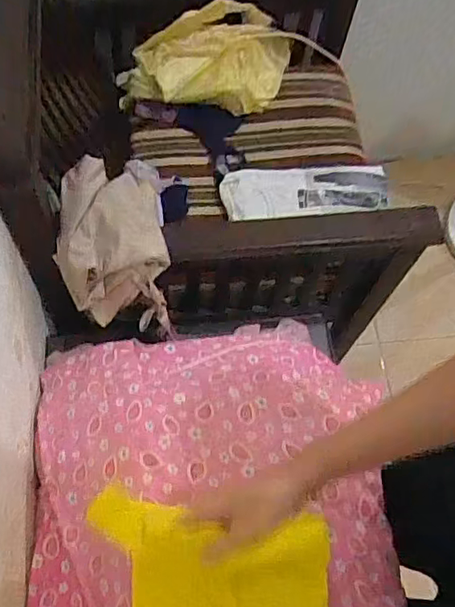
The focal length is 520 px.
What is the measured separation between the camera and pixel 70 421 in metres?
0.70

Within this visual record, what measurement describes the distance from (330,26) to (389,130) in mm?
392

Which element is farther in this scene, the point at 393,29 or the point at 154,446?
the point at 393,29

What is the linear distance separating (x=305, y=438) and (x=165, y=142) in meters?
0.76

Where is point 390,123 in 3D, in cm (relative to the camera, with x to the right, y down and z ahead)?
(38.9, -41.8, 150.8)

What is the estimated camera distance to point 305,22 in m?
1.20

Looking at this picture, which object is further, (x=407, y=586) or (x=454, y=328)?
(x=454, y=328)

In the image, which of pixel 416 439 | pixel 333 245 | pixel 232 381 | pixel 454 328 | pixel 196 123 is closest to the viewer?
pixel 416 439

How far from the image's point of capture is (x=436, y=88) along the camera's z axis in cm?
146.8

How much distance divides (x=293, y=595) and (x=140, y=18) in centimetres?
111.2

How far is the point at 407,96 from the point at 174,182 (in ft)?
2.19

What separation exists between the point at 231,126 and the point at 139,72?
0.22 meters

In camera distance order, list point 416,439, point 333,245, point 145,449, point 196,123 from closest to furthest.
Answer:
point 416,439 < point 145,449 < point 333,245 < point 196,123

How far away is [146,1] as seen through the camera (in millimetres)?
1167

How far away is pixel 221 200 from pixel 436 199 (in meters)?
0.75

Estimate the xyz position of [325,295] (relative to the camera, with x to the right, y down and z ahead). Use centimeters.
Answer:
(18.5, -0.1, 109.1)

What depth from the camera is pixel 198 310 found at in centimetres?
107.0

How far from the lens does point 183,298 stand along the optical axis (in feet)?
3.41

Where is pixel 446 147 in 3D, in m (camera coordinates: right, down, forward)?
(0.567, -0.382, 1.622)

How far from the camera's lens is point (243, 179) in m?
1.08

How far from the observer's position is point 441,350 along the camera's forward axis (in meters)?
1.52

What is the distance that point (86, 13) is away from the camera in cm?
112.5
